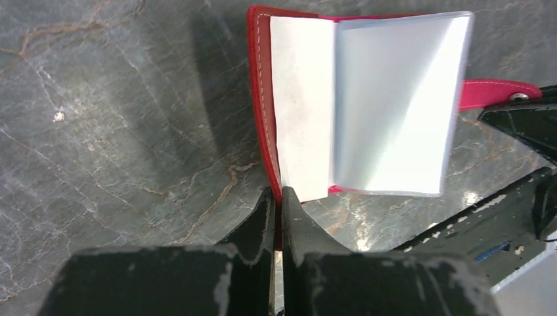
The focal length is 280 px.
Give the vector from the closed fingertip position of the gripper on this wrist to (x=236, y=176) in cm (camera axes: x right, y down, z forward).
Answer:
(-2.4, -0.9, 0.8)

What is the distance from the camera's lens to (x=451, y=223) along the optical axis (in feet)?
0.836

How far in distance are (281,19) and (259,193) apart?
0.093m

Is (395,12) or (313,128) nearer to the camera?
(313,128)

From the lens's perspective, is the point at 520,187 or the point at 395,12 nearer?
the point at 395,12

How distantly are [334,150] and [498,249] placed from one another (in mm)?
260

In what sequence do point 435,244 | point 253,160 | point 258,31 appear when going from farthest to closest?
point 435,244 → point 253,160 → point 258,31

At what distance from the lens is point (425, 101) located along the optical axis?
0.151 meters

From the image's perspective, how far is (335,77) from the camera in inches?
5.73

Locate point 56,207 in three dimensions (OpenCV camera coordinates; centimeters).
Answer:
(-10.1, 2.1, 12.6)

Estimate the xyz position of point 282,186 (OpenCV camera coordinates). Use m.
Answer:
(0.000, 0.014, 0.143)

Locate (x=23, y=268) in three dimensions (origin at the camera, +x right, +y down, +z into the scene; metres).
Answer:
(-0.117, 0.049, 0.127)

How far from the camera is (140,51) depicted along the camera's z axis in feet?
0.404

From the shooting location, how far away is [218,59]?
0.137 meters

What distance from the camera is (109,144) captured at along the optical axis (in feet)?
0.419

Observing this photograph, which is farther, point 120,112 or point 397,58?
point 397,58

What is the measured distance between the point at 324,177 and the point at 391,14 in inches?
4.15

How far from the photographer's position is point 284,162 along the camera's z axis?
0.463 ft

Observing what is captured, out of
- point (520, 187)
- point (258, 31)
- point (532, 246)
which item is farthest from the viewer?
point (532, 246)

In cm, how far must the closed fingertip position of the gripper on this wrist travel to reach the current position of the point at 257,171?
2.1

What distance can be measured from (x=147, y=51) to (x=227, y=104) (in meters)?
0.042

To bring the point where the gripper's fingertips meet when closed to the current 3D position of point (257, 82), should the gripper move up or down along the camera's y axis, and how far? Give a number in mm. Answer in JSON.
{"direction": "up", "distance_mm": 49}

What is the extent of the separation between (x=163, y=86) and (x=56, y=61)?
0.040 meters

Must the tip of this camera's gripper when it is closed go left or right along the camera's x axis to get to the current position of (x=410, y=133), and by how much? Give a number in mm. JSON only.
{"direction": "right", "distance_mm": 72}

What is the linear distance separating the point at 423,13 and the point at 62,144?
0.691ft

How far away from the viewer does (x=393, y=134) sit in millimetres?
156

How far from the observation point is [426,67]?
14.9 centimetres
